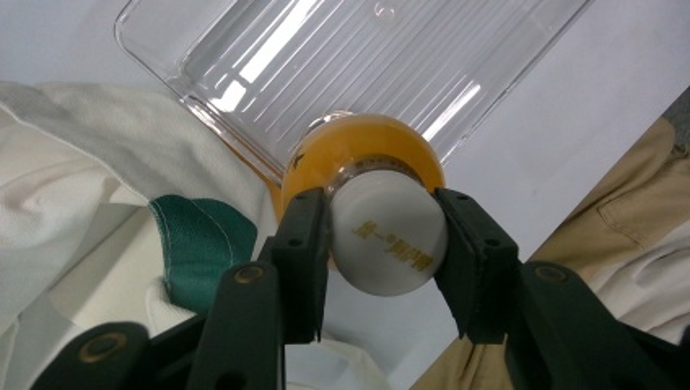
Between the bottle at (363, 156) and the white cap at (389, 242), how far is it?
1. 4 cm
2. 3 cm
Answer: 1
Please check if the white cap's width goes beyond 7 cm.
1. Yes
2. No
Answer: 2
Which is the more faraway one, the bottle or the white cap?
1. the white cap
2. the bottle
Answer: 2
